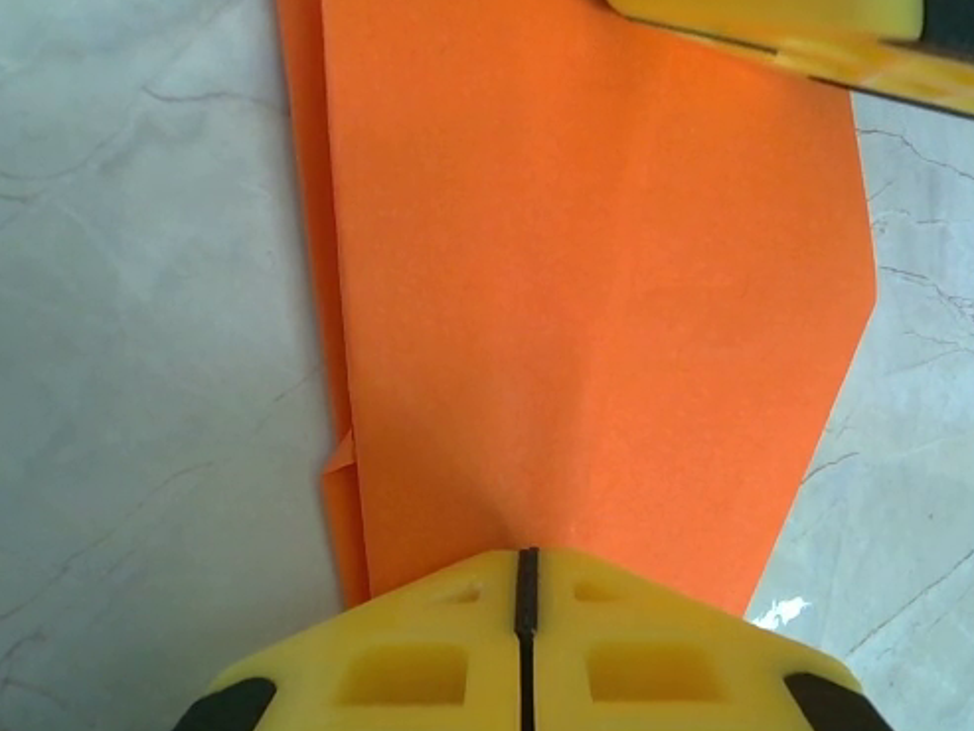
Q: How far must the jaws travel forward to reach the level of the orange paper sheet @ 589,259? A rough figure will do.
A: Approximately 2 centimetres.
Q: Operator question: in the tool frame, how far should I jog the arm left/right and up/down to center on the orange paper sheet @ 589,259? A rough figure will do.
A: Right by 1 centimetre, then up by 3 centimetres.
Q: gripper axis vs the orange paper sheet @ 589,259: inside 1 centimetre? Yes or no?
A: No.
